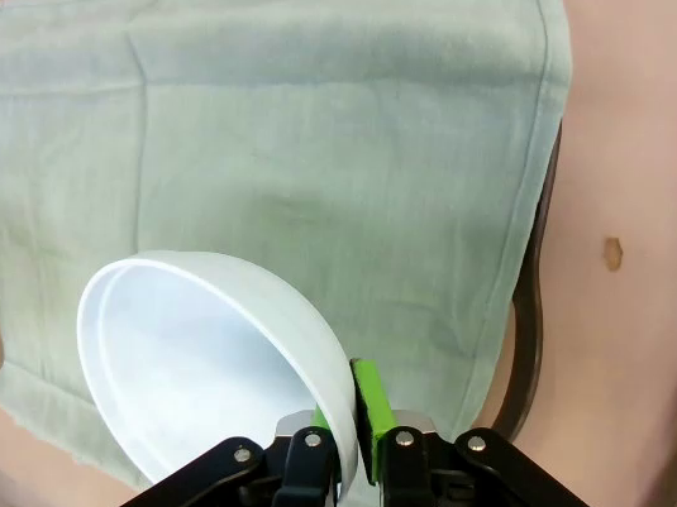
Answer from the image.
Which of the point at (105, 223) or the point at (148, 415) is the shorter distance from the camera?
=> point at (148, 415)
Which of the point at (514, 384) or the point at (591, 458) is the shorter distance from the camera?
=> point at (514, 384)
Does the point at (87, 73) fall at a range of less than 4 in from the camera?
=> Nope
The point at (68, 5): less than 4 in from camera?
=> Nope
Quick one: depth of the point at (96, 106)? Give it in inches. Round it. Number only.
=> 9
